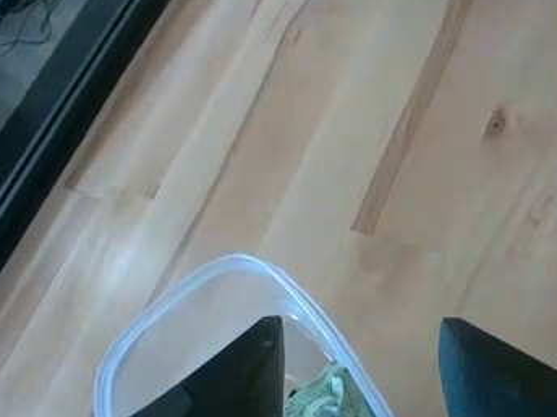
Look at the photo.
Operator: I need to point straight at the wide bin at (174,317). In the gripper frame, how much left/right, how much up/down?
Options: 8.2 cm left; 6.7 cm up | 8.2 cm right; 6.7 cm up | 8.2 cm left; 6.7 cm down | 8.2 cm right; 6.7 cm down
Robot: 8.2 cm left; 6.7 cm down
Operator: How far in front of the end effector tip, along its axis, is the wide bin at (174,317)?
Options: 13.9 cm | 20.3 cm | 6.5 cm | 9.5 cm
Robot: 13.9 cm
